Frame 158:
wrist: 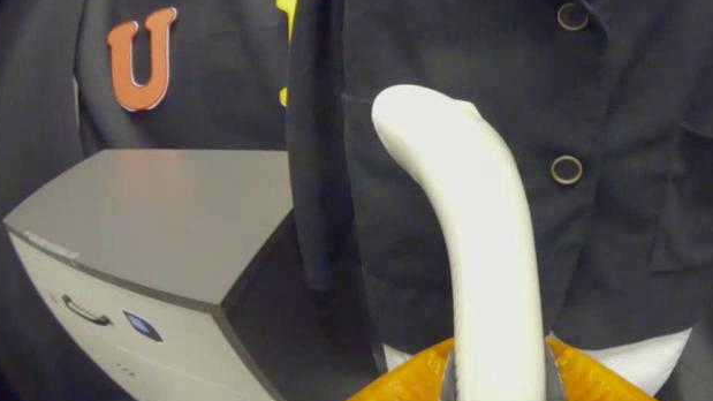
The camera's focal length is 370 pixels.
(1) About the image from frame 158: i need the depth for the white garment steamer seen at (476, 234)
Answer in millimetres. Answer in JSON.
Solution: {"value_mm": 117}
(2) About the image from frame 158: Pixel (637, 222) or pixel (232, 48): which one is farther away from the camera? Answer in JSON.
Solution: {"value": "pixel (232, 48)"}
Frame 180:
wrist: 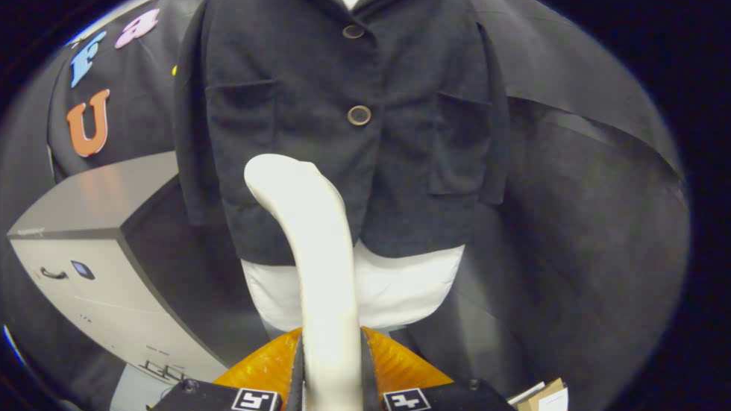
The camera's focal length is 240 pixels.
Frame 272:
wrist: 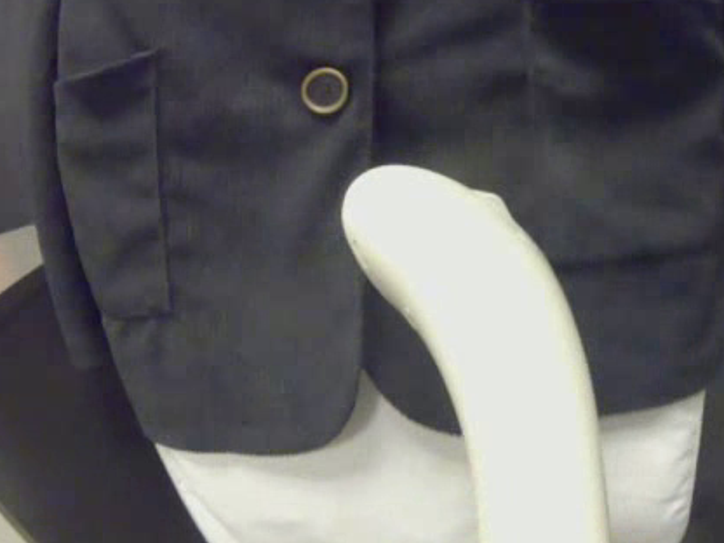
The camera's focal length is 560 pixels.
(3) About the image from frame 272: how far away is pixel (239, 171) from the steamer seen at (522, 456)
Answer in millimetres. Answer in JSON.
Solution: {"value_mm": 201}
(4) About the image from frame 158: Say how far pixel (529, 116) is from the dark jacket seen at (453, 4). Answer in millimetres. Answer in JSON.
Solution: {"value_mm": 101}
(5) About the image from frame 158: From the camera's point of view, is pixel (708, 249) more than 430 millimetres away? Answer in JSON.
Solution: {"value": false}
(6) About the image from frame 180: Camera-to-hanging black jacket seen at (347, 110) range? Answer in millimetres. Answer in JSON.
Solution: {"value_mm": 220}
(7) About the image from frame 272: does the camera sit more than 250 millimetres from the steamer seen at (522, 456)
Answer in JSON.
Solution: {"value": false}
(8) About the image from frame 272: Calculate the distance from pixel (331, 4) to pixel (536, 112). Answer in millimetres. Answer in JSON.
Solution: {"value_mm": 113}
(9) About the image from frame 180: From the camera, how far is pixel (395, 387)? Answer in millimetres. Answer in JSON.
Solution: {"value_mm": 68}
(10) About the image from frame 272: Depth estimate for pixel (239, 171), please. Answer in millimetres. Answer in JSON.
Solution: {"value_mm": 257}
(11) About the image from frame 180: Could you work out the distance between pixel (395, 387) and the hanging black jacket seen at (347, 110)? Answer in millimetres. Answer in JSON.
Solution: {"value_mm": 244}
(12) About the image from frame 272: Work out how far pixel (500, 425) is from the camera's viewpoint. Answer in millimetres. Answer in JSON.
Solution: {"value_mm": 114}
